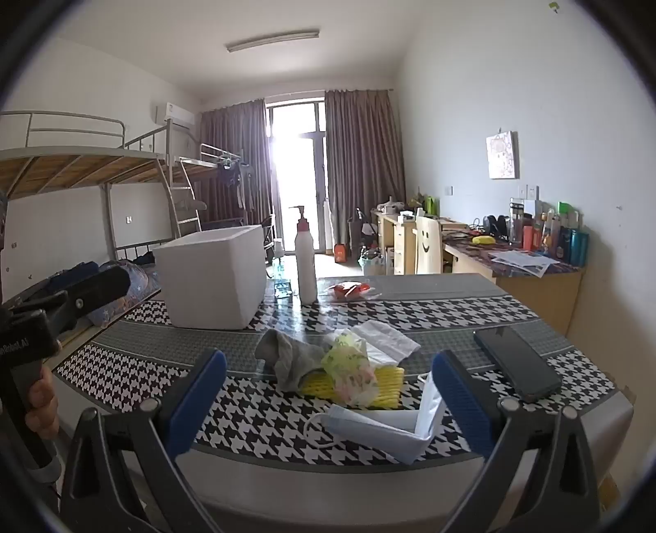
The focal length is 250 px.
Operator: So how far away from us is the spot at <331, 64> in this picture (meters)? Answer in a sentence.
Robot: Its depth is about 2.601 meters.
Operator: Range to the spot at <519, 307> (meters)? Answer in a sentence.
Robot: Its depth is about 0.409 meters.
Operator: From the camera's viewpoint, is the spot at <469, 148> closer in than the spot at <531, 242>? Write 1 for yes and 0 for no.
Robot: 0
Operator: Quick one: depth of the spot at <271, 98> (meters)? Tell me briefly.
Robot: Maybe 3.111 meters.
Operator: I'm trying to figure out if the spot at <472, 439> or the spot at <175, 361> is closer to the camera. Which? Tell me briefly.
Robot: The spot at <472, 439>, by the look of it.
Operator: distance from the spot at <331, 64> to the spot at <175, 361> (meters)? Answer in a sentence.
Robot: It's about 3.945 meters.
